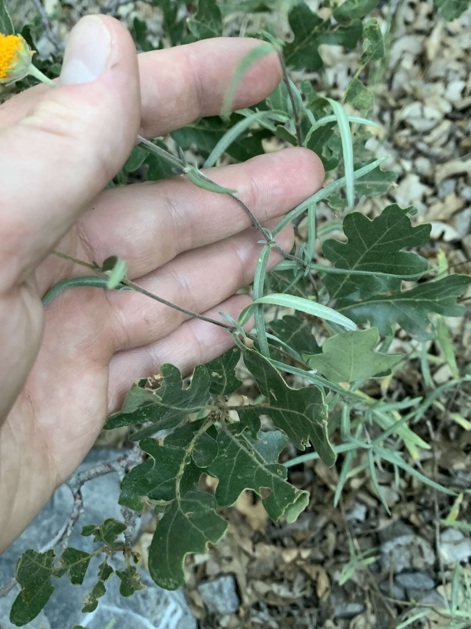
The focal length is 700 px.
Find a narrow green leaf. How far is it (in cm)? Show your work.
Location: (299, 306)
Opposite edges: (245, 307), (355, 325)
Size in the image = sqrt((355 - 245)^2 + (325 - 307)^2) = 111 px
Actual size: about 3.5 cm
Depth = focal length * actual size / size in the image = 700 * 3.5 / 111 = 22.1 cm
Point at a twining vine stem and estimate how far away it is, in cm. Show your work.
Location: (182, 309)
Opposite edges: (55, 251), (309, 368)
Size in the image = sqrt((309 - 55)^2 + (368 - 251)^2) = 280 px
Actual size: about 8.5 cm
Depth = focal length * actual size / size in the image = 700 * 8.5 / 280 = 21.2 cm
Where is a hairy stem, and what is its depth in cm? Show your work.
Location: (291, 99)
Opposite edges: (279, 50), (302, 145)
Size in the image = sqrt((302 - 279)^2 + (145 - 50)^2) = 98 px
Actual size: about 3.4 cm
Depth = focal length * actual size / size in the image = 700 * 3.4 / 98 = 24.3 cm
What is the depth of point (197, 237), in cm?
26.9
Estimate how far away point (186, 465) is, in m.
0.24
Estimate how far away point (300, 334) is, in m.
0.28
